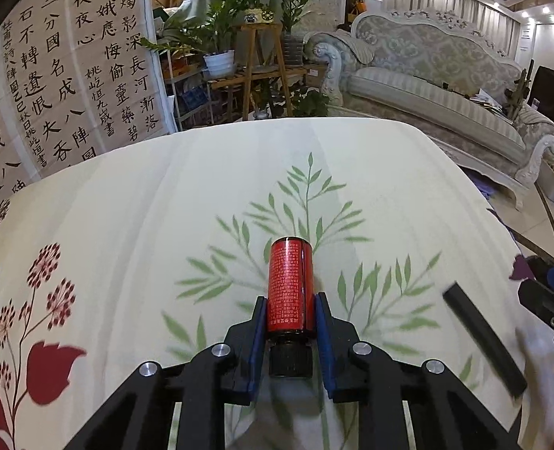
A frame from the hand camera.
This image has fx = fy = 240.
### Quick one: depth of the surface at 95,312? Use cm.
About 12.2 centimeters.

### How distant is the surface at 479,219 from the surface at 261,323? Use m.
I get 0.207 meters.

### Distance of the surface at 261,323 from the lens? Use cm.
Around 9.7 centimeters.

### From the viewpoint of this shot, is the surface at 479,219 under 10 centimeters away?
no

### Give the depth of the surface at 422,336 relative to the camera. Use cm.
Roughly 10.7 centimeters.

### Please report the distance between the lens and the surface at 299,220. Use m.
It's roughly 0.170 meters from the lens.

